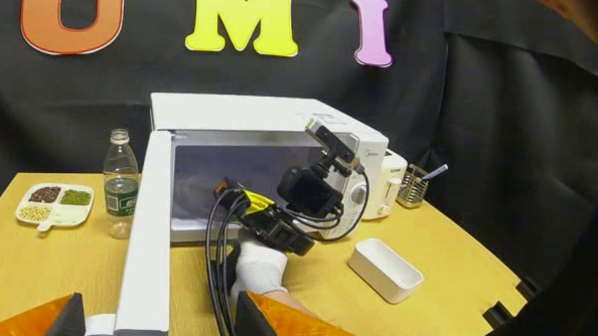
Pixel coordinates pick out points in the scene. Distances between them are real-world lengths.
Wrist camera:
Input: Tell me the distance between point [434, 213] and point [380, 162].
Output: 40.4 centimetres.
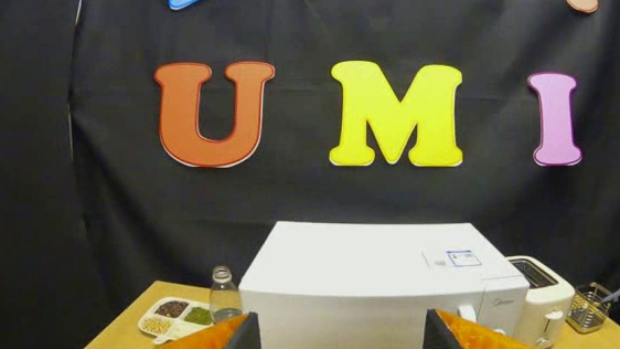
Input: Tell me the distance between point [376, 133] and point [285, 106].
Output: 22.9 centimetres.
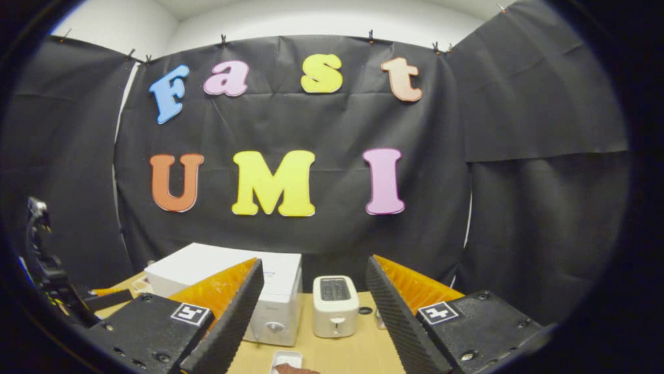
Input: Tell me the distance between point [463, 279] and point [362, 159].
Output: 87.7 centimetres.
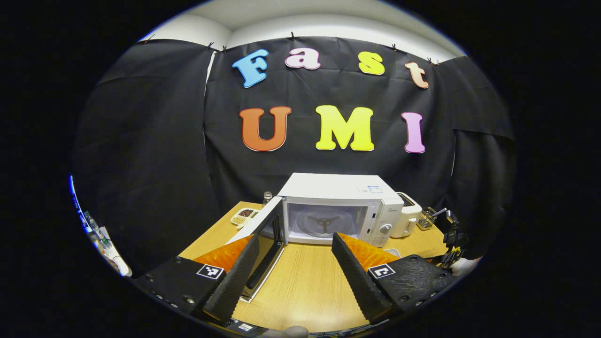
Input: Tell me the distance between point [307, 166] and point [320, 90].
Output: 50.6 centimetres.
